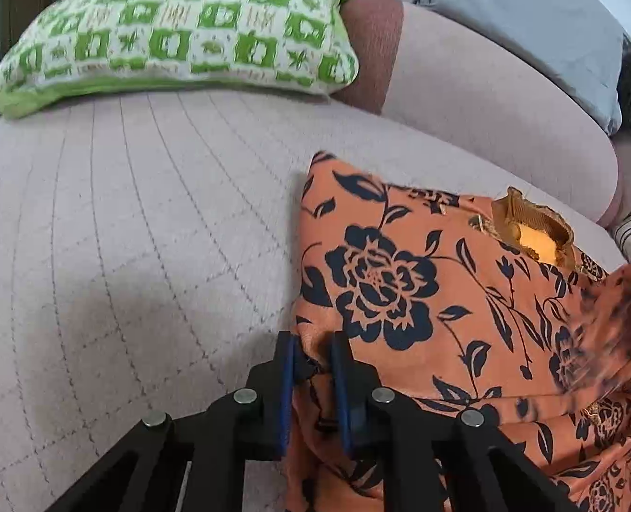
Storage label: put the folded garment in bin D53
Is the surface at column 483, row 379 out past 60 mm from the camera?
Yep.
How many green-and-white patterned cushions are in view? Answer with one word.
One
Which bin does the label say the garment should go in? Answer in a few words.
Bin D53
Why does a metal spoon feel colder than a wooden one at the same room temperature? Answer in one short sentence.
Metal conducts heat away from your hand faster than wood does.
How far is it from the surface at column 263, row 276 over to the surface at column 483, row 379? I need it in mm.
126
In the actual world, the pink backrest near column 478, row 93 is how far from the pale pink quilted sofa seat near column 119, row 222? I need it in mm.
502
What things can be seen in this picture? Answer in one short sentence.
There is an orange floral cloth, a green-and-white patterned cushion, a pale quilted seat, a pale rounded cushion, a grey-blue cloth and a black gripper.
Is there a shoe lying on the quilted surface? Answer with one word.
No
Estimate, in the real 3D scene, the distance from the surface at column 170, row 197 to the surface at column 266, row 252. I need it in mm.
78
